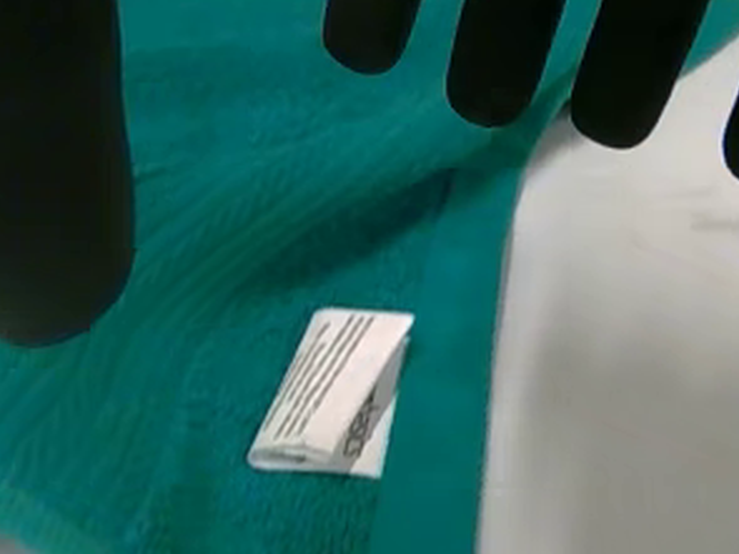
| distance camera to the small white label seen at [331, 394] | 21 cm |
